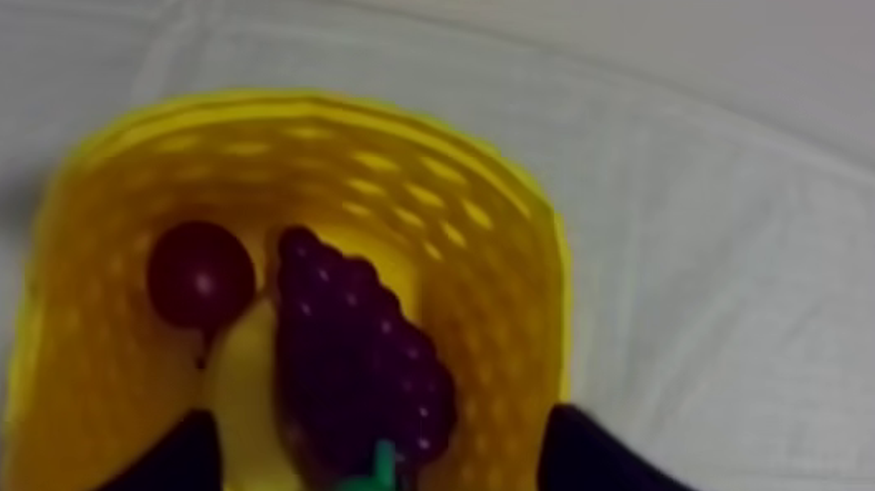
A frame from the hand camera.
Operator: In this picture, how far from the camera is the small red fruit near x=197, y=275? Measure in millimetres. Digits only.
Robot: 287
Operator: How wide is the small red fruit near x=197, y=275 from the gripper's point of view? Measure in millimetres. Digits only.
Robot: 52
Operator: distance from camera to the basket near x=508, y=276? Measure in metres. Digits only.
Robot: 0.252
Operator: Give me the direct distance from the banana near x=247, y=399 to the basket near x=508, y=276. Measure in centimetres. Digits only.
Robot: 12.6
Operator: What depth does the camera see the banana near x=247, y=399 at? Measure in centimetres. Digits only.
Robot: 27.8
